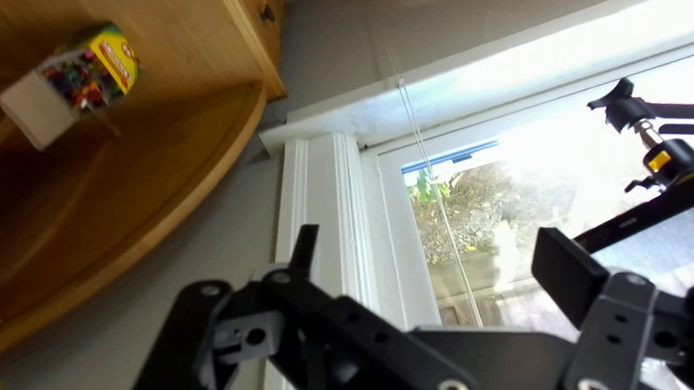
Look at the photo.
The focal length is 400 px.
Prompt: What's the as-the-crow-flies distance from the surface at <270, 49> to the surface at <243, 365>?
Options: 13.7 cm | 91.6 cm | 48.6 cm | 25.8 cm
Response: 48.6 cm

Prompt: What is the distance between the camera and the surface at <447, 84>?
Options: 36.6 cm | 89.7 cm | 23.4 cm | 57.3 cm
Response: 57.3 cm

Prompt: Checking: how far is the surface at <543, 71> from the surface at <447, 84>?
Options: 13.6 cm | 21.8 cm
Response: 13.6 cm

Prompt: Please compute the straight-line distance between the surface at <330, 287> and the surface at <341, 249>.
Options: 4.7 cm | 1.2 cm | 3.0 cm | 1.9 cm
Response: 4.7 cm

Prompt: Please tell me whether the surface at <483, 361> or the surface at <243, 365> is farther from the camera.
Options: the surface at <243, 365> | the surface at <483, 361>
Response: the surface at <243, 365>

Prompt: At what distance from the camera does the surface at <341, 249> appear?
Options: 44.8 cm | 26.3 cm | 15.4 cm
Response: 44.8 cm

Prompt: Compute the depth of the surface at <270, 49> in camera coordinates.
Options: 31.1 cm | 65.4 cm
Response: 65.4 cm

Prompt: Give me the depth of the surface at <330, 287>.
Options: 68.6 cm | 42.0 cm
Response: 42.0 cm

